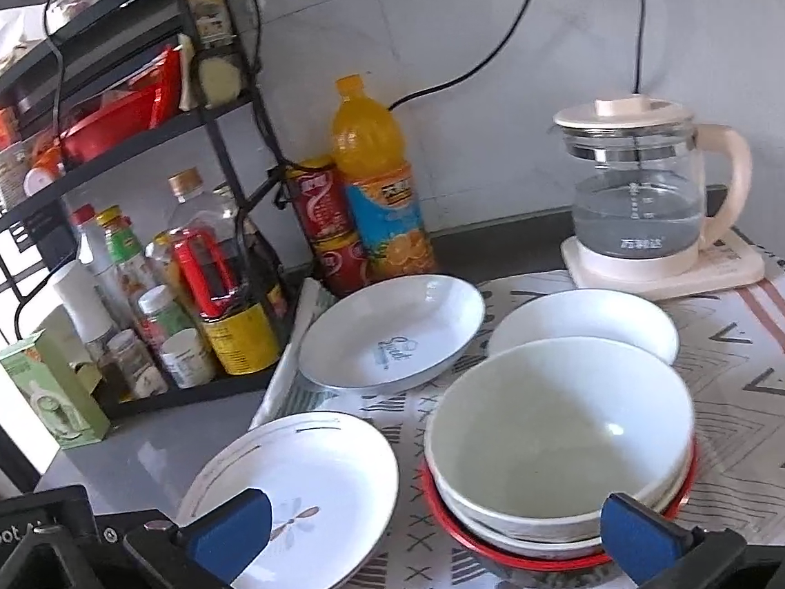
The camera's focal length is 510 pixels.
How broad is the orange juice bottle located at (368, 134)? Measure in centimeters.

My estimate is 7.8cm.

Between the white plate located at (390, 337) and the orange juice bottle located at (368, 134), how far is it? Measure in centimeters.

Estimated: 23.6cm.

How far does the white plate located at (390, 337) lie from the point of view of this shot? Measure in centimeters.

Around 59.4cm.

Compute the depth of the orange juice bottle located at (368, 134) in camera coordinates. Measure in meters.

Roughly 0.532m from the viewpoint.

